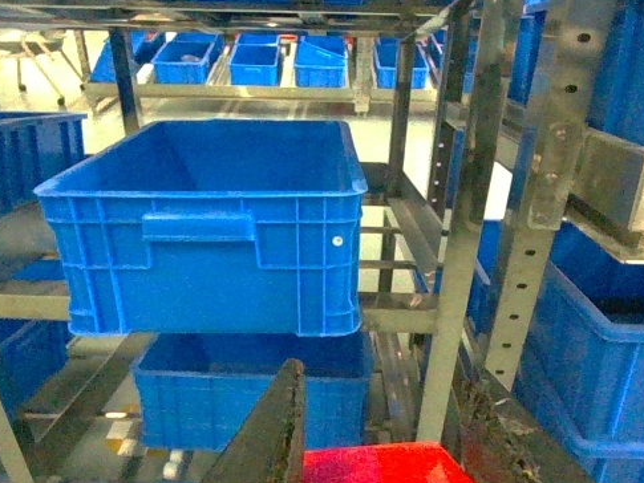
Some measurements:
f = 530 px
Let me know the depth of pixel (571, 288).
(A) 72.6 centimeters
(B) 566.6 centimeters
(C) 285.6 centimeters
(D) 144.0 centimeters
(A) 72.6 centimeters
I want to know how far pixel (571, 288) is from pixel (567, 65).
(A) 20.4 centimeters
(B) 13.4 centimeters
(C) 31.2 centimeters
(C) 31.2 centimeters
Length of the straight line joining pixel (571, 421) and pixel (432, 313)?
(A) 26.3 centimeters
(B) 56.7 centimeters
(C) 264.6 centimeters
(D) 122.5 centimeters
(A) 26.3 centimeters
